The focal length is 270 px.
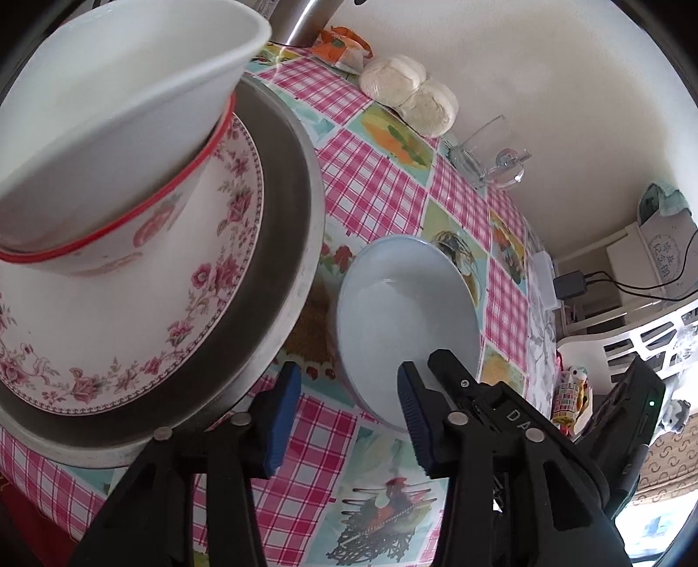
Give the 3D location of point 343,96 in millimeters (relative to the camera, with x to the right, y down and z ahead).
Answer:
(-5, -255, 265)

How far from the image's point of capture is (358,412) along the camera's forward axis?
17.1 centimetres

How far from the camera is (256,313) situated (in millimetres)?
100

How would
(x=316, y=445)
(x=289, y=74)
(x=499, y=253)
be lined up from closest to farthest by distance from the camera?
(x=316, y=445) < (x=289, y=74) < (x=499, y=253)

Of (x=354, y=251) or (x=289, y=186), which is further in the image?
(x=354, y=251)

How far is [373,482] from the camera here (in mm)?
157

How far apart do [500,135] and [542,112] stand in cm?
19.2

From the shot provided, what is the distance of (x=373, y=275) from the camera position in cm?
17.1

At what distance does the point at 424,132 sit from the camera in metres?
0.32

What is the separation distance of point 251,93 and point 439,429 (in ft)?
0.65

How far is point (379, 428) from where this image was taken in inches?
6.85

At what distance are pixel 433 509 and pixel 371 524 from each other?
6.7 centimetres

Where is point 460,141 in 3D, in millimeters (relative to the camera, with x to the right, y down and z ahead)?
(233, -327, 446)

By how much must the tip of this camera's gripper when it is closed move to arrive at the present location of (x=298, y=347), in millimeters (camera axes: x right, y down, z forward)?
(-31, -6, 31)

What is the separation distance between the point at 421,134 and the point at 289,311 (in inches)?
14.13

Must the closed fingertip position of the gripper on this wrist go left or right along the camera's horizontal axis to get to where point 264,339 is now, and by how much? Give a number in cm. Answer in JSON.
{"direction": "left", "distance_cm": 3.1}

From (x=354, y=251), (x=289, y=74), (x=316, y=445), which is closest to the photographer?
(x=316, y=445)

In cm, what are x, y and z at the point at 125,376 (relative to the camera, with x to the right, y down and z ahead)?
(-8.7, 3.0, 7.5)

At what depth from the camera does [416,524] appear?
0.16 meters

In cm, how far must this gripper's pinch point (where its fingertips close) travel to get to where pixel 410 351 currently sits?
5.8

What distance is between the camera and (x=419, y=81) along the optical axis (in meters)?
0.26

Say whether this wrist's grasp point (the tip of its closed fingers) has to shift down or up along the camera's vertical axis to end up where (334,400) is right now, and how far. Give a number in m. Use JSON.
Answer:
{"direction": "down", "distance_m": 0.030}

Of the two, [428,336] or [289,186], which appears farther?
[428,336]

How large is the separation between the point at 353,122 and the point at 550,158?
1.460 ft

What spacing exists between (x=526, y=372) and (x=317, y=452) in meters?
0.32

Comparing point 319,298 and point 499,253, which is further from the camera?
point 499,253

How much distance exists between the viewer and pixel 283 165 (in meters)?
0.13
